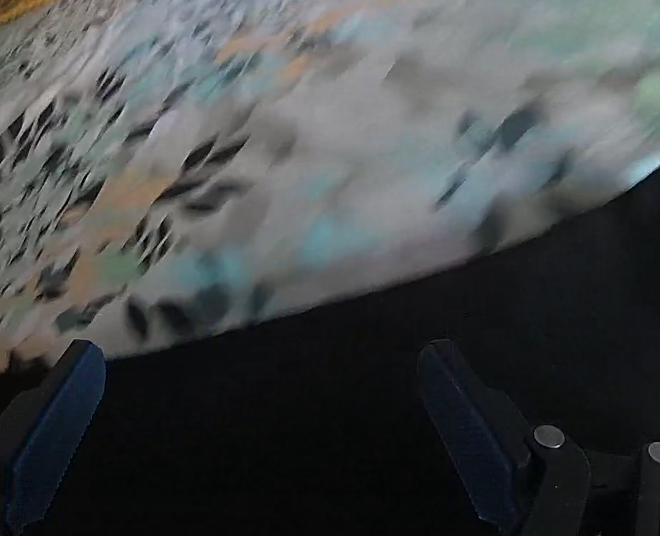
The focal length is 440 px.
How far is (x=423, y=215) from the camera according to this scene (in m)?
0.248

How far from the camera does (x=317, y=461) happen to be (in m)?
0.180

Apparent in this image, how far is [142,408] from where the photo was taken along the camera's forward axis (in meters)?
0.206

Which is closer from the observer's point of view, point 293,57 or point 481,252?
point 481,252

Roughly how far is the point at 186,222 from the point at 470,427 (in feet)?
0.808

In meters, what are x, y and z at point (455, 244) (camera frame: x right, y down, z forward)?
(0.068, -0.012, 0.232)

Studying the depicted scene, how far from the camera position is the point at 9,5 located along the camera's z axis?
0.756 m

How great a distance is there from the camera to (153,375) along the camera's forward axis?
21.7 cm

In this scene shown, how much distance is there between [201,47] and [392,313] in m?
0.368

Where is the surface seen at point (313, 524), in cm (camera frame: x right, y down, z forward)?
(-0.3, 10.9, 16.5)

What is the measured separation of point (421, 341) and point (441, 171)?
0.368 ft

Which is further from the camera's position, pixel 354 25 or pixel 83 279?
pixel 354 25

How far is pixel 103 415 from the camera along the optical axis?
207mm

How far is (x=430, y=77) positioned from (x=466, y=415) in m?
0.292

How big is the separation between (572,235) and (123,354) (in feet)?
0.856

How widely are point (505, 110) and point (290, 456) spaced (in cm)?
25.3

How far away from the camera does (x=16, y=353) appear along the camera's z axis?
0.251 meters

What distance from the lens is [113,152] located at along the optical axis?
0.360 meters

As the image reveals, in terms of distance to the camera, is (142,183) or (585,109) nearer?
(585,109)

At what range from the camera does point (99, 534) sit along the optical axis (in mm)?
170

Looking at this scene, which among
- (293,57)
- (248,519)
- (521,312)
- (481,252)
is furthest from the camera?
(293,57)

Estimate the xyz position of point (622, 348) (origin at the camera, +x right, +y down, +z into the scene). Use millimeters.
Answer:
(138, 40, 173)

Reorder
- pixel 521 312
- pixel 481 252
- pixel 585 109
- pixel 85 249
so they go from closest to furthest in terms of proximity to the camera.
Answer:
pixel 521 312
pixel 481 252
pixel 585 109
pixel 85 249
